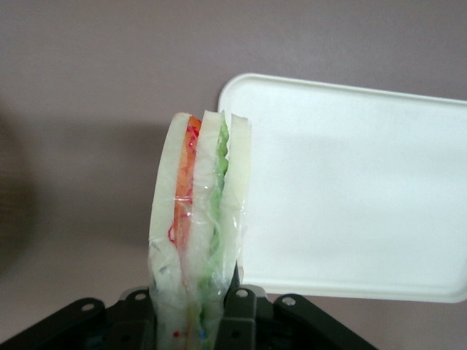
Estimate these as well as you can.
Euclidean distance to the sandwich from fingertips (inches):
2.3
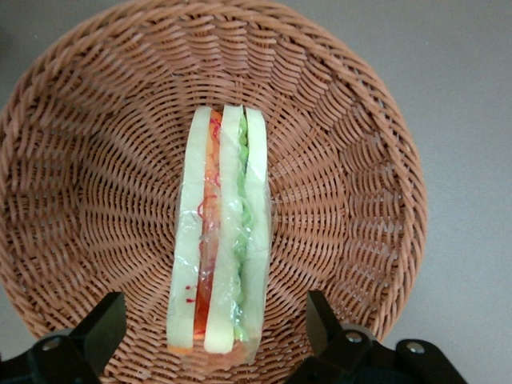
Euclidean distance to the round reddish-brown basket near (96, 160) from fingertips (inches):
6.2
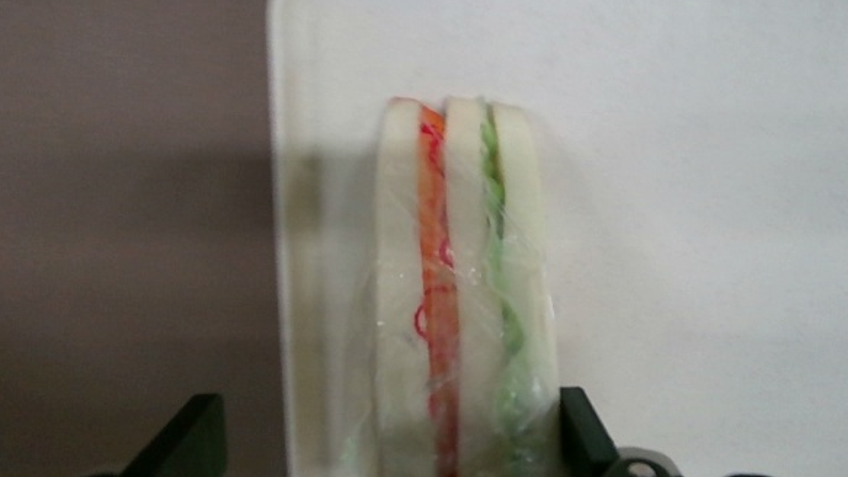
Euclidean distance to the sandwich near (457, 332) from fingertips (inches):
1.4
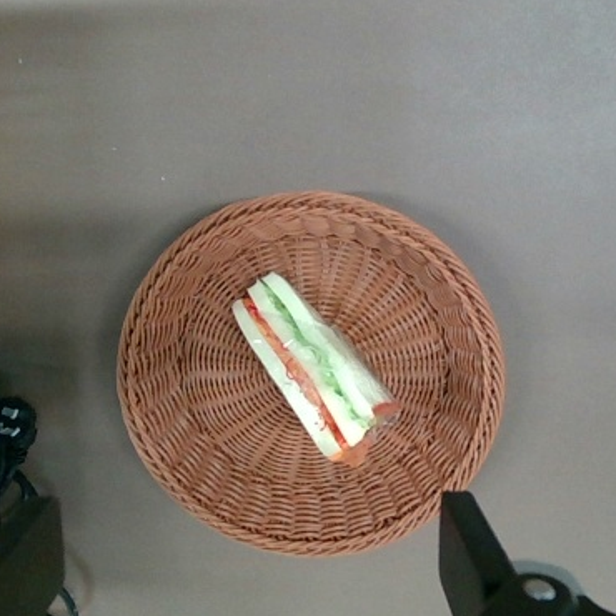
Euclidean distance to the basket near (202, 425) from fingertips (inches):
15.7
